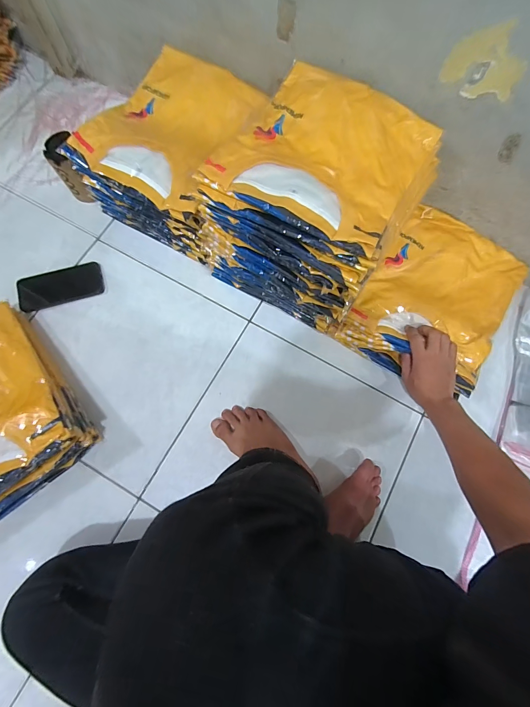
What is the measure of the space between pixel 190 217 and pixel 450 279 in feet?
1.725

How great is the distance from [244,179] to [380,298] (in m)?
0.337

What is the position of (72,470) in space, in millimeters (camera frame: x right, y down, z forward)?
(-350, 212, 578)

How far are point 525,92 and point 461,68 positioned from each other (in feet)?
0.314

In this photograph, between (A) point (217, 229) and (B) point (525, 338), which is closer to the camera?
(A) point (217, 229)

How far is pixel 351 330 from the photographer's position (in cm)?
61.4

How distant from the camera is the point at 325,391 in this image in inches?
25.90

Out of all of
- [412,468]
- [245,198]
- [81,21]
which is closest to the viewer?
[245,198]

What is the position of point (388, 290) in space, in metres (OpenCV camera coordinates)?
(0.244, -0.125, 0.630)

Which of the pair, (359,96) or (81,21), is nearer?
(359,96)

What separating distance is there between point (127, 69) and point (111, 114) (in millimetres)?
293

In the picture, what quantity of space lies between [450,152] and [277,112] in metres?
0.310

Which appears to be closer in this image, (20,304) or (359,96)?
(359,96)

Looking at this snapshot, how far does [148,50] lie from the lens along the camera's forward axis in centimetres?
72.1

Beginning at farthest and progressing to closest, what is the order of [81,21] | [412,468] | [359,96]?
[81,21]
[412,468]
[359,96]

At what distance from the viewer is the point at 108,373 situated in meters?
0.648

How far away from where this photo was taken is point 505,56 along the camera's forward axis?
16.80 inches

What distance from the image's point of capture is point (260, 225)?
1.520 feet

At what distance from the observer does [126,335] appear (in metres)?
0.680

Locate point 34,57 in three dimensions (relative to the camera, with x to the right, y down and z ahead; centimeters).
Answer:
(-60.9, -78.3, 84.0)

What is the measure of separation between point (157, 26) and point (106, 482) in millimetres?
940

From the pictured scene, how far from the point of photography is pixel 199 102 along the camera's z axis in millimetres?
621

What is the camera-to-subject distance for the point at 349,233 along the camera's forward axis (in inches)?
16.91
